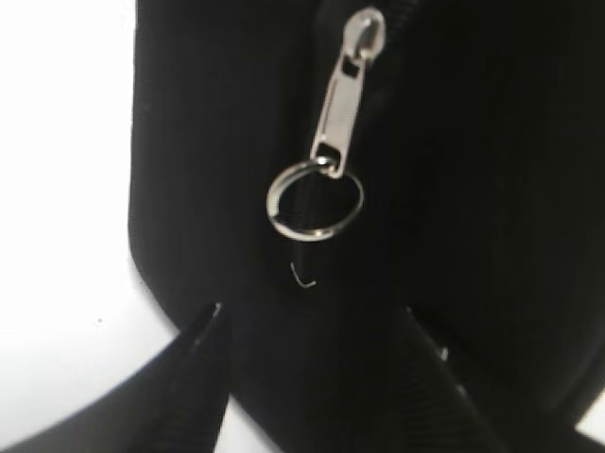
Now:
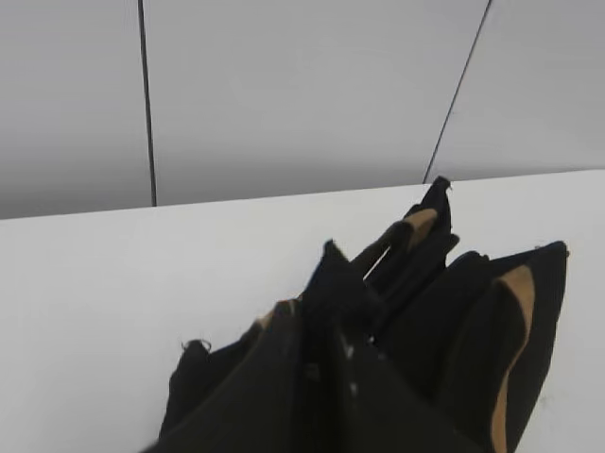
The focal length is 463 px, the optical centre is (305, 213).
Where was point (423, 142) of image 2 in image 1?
out of view
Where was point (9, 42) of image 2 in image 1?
out of view
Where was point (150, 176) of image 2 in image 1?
out of view
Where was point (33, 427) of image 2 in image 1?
out of view
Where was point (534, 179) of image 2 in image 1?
out of view
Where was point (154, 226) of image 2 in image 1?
out of view
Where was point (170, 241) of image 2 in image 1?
out of view
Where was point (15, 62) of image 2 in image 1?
out of view
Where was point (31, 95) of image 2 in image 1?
out of view
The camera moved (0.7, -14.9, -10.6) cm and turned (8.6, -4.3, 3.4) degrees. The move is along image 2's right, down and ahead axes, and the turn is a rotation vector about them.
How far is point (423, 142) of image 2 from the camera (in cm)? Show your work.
In image 1: out of view, so can't triangulate
Estimated depth ≈ 62.6 cm
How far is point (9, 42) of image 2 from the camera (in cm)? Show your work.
In image 1: out of view, so can't triangulate
Estimated depth ≈ 42.5 cm
